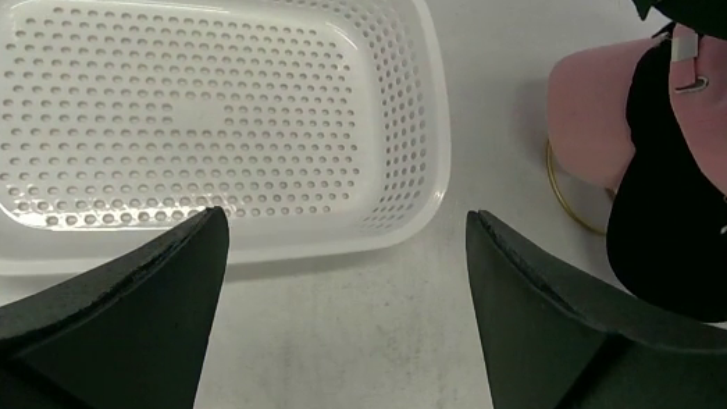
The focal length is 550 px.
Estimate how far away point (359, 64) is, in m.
0.502
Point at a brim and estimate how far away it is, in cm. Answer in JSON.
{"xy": [590, 81], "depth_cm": 47.4}
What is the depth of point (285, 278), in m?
0.436
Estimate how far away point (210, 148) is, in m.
0.435
